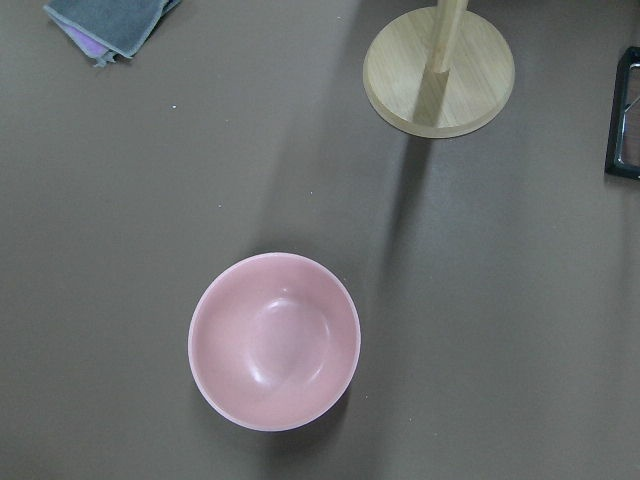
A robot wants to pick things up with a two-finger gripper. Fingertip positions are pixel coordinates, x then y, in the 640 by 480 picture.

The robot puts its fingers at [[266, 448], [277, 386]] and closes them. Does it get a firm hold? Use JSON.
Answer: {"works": true}

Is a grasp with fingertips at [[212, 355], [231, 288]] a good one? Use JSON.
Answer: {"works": false, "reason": "too_narrow"}

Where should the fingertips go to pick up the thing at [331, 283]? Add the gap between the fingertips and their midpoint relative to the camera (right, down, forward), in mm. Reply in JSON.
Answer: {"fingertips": [[297, 306], [320, 257]], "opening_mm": 47, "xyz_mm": [-11, 38, 403]}

